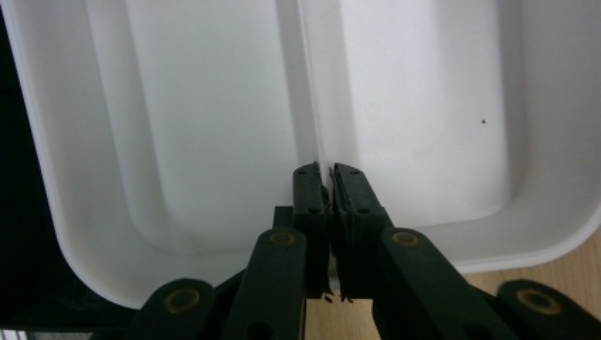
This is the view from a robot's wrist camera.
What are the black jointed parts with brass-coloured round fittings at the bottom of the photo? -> They are the fingers and linkages of a gripper.
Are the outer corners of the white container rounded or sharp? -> The outer corners of the white container are rounded.
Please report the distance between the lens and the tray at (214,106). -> 156 mm.
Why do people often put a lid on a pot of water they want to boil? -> A lid keeps heat and steam in, so the water boils sooner.
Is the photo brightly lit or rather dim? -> The photo is rather dim, with soft grey shading over the white surfaces.
